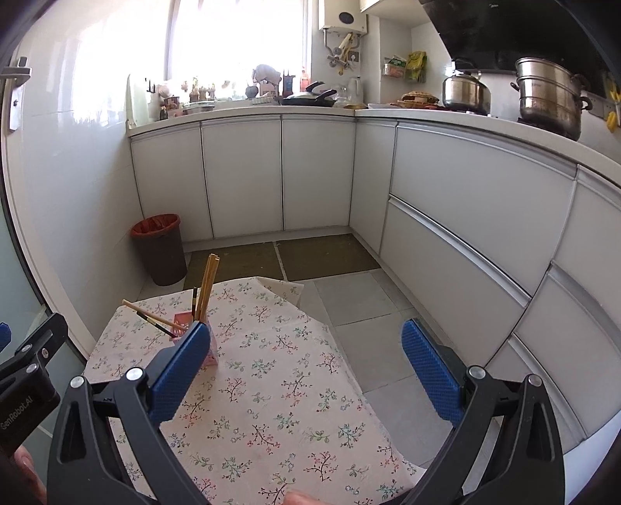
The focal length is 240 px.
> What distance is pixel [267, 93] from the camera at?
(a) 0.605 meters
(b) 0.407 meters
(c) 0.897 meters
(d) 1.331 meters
d
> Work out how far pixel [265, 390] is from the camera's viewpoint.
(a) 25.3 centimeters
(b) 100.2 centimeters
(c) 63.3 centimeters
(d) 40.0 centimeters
d
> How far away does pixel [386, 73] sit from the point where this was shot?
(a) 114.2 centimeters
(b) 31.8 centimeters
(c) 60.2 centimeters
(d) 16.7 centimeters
a
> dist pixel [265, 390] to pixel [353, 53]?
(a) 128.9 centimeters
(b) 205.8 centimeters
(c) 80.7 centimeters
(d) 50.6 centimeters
b
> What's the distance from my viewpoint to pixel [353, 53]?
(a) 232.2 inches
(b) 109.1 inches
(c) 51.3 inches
c
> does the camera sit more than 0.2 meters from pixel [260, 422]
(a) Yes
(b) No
a
